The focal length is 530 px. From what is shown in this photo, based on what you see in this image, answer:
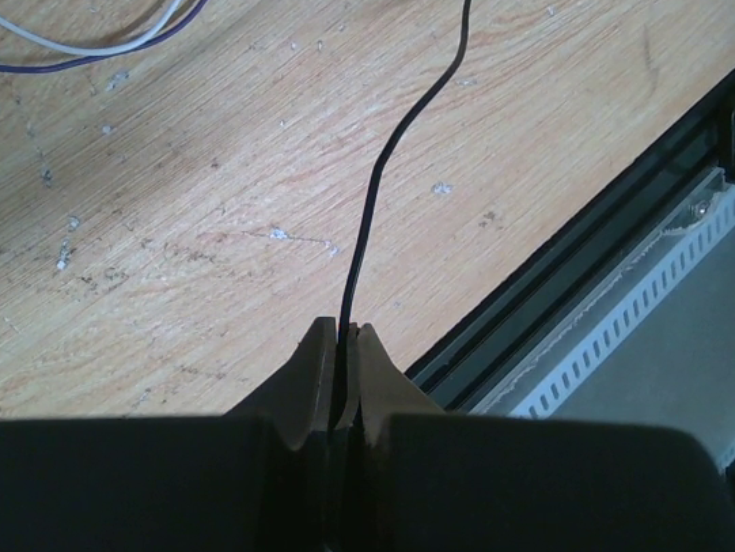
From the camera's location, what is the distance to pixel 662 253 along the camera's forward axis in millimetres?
387

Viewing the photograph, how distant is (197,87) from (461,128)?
125 mm

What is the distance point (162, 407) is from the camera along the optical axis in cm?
21.8

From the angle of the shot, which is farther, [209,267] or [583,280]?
[583,280]

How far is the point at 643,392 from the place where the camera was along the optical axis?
458mm

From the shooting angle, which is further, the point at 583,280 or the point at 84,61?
the point at 583,280

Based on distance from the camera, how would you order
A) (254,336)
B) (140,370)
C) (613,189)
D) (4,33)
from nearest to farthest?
(4,33)
(140,370)
(254,336)
(613,189)

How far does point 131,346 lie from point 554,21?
0.802 ft

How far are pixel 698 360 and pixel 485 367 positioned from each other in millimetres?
291

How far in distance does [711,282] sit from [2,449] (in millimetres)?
517

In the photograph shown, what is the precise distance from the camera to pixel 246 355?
0.232 m

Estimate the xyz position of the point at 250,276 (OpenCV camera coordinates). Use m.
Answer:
(-0.049, 0.000, 0.220)

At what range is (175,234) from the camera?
7.71 inches

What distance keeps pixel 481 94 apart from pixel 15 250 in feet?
0.671

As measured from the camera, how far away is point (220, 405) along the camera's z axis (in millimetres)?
234

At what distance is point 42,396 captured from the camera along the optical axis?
189mm

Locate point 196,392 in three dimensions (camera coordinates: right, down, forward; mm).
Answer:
(-74, 50, 225)

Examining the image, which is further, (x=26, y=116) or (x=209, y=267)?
(x=209, y=267)

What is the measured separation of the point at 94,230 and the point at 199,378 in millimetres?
78

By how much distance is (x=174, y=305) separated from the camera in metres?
0.205

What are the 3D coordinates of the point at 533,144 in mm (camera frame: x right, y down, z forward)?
(87, -69, 284)

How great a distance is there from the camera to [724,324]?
19.71 inches

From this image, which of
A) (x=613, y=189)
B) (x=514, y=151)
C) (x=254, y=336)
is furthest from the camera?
(x=613, y=189)
